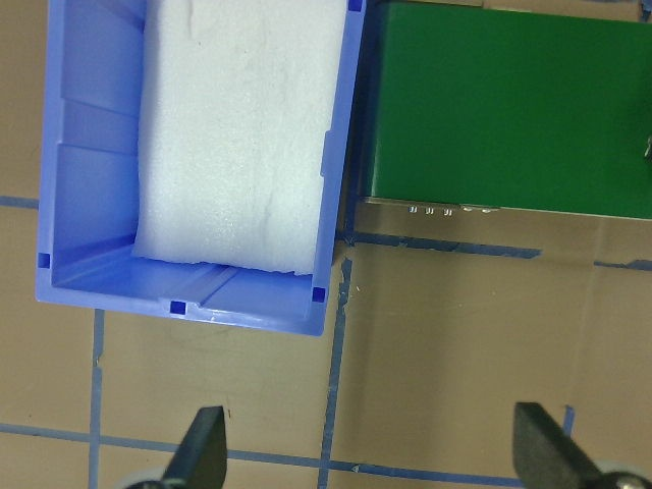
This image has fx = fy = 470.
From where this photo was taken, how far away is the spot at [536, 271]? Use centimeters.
45.4
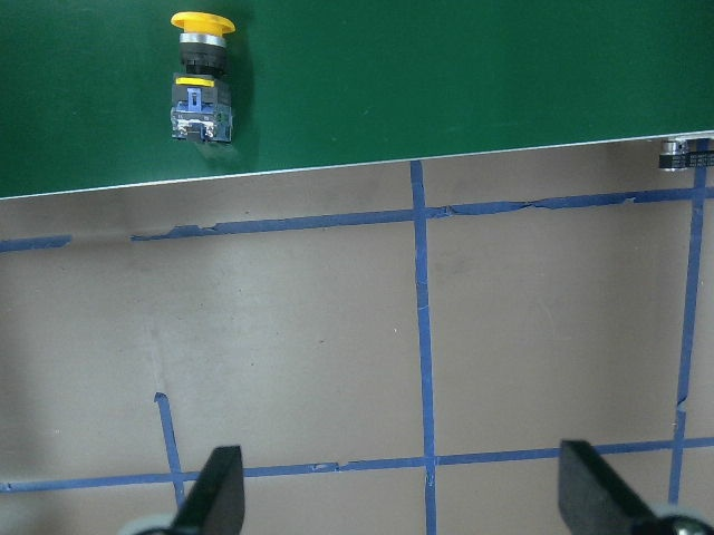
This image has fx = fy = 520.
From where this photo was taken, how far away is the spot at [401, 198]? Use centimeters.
43.8
